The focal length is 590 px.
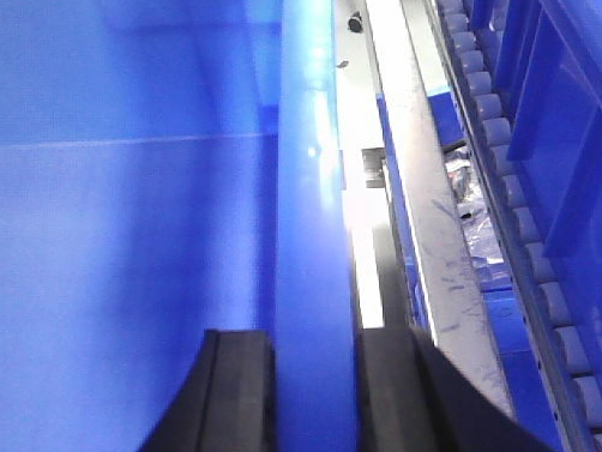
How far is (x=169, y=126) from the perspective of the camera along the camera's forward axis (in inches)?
12.66

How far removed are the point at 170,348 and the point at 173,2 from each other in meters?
0.155

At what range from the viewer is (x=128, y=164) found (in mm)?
324

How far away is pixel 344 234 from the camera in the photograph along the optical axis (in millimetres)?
130

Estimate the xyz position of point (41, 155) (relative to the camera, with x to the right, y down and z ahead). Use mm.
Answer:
(-145, -40, 333)

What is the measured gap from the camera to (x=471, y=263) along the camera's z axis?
0.384m

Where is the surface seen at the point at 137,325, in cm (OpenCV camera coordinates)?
(-7.7, 4.7, 28.3)

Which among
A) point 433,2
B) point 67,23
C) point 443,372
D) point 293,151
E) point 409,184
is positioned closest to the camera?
point 443,372

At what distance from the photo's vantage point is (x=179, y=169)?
12.77 inches

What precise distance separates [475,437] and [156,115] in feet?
0.879

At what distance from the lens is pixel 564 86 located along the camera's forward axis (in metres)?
0.368

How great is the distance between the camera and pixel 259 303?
1.141ft

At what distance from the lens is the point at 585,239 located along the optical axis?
35.7 cm

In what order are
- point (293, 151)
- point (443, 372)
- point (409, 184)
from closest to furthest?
point (443, 372), point (293, 151), point (409, 184)

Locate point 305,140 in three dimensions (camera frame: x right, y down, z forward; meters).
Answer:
(0.001, -0.020, 0.140)

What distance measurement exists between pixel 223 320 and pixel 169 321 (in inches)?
1.42

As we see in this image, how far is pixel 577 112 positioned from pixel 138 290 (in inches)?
10.67

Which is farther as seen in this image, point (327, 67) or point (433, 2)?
point (433, 2)

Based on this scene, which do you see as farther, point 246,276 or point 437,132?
point 437,132

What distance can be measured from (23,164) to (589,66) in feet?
1.003

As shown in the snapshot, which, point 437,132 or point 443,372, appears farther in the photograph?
point 437,132

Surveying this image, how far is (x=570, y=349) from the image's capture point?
38.3 cm

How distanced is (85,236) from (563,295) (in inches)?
12.07
